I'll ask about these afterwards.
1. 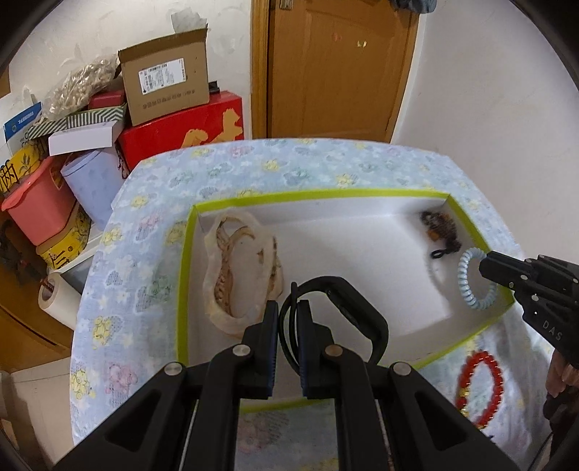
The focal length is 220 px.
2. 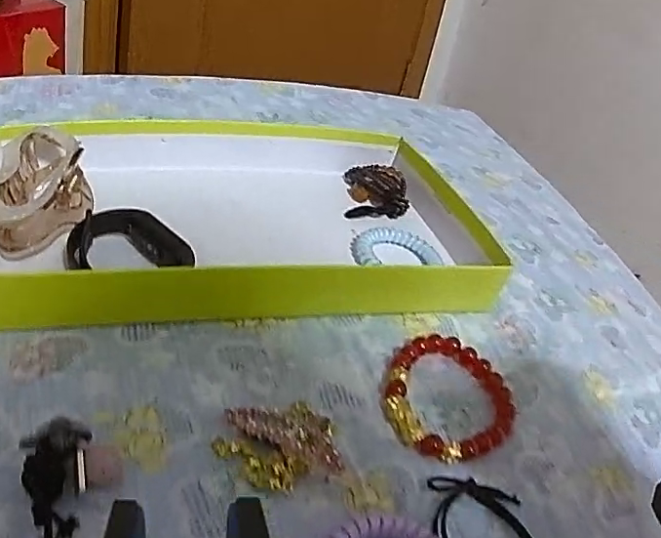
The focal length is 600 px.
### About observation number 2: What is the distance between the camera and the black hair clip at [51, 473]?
~6.8 inches.

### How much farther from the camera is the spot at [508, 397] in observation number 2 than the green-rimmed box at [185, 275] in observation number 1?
5.8 inches.

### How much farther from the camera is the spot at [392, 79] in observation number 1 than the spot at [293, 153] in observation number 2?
17.3 inches.

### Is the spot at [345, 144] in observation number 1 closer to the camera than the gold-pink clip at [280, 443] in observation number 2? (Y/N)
N.

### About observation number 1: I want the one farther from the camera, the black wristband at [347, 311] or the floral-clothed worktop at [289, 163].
The floral-clothed worktop.

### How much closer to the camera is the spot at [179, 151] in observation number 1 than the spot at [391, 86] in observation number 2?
49.1 inches.

